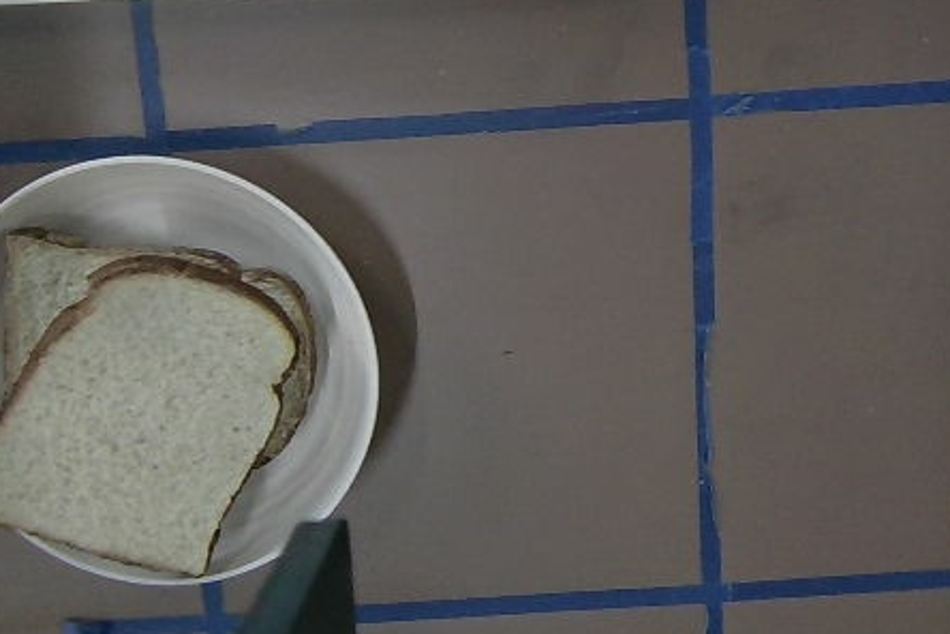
The distance between the lens and the bread near x=129, y=433 is 42.4 cm.
The breadth of the bread near x=129, y=433 is about 10.1 cm.
